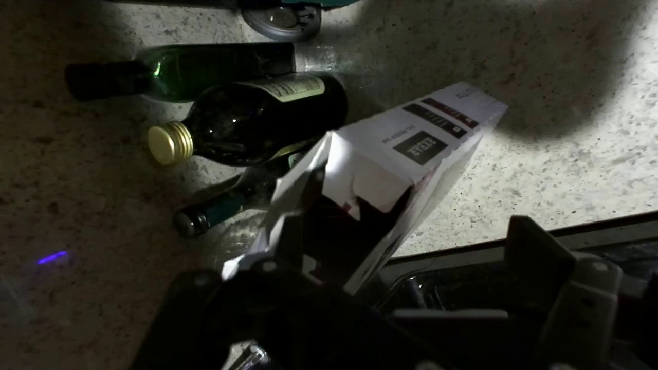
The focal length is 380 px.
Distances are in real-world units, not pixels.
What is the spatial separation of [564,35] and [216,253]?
1.342 ft

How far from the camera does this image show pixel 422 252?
1.645 feet

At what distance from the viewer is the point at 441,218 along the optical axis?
18.58 inches

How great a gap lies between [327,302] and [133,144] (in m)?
0.361

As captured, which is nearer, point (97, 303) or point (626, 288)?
point (626, 288)

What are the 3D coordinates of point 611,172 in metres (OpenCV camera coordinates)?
(0.268, -0.012, 0.362)

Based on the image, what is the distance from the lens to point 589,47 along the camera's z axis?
13.47 inches

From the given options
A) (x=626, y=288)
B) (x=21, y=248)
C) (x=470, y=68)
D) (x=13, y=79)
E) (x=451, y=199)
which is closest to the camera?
(x=626, y=288)

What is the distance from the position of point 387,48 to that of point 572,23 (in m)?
0.185

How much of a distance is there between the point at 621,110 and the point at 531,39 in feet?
0.341

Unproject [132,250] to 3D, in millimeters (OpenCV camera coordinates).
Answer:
(-187, 61, 355)

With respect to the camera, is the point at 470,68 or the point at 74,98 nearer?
the point at 74,98

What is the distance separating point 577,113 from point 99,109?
0.463 meters

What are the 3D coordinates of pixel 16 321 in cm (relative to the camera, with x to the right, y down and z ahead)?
(-23.3, 10.0, 27.9)

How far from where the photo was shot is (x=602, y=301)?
3.60 inches

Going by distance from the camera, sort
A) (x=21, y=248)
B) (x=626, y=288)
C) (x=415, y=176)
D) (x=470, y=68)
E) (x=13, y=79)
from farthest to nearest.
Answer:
(x=470, y=68)
(x=13, y=79)
(x=21, y=248)
(x=415, y=176)
(x=626, y=288)

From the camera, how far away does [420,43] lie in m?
0.423

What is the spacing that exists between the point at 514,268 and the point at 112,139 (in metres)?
0.369

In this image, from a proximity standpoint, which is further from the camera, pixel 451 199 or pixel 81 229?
pixel 451 199

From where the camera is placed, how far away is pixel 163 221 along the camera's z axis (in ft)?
1.260

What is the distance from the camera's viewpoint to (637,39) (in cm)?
32.3

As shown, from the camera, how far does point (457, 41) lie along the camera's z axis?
0.401 metres

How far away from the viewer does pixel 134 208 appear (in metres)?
0.366
